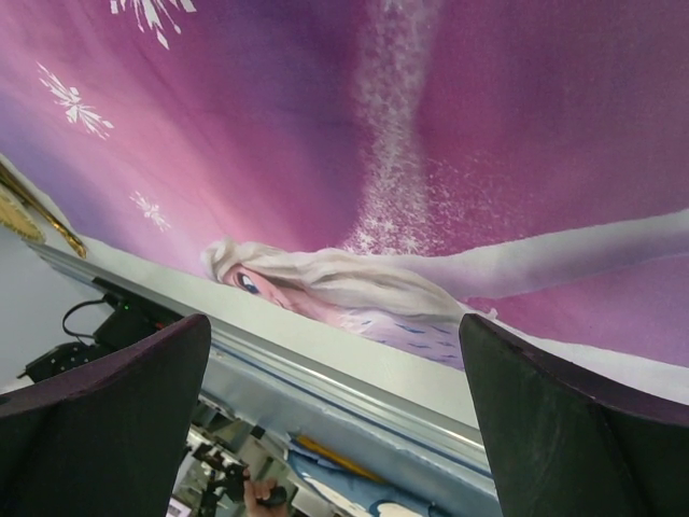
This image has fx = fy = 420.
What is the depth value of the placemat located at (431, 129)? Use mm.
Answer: Roughly 123 millimeters from the viewpoint.
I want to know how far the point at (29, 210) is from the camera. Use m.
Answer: Close to 0.490 meters.
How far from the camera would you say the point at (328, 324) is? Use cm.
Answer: Depth: 27.4 centimeters.
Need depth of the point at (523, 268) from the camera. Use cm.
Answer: Looks like 14.9 centimeters.
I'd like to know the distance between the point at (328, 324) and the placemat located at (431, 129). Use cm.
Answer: roughly 17.4 centimeters
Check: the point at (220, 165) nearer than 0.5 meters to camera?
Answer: Yes
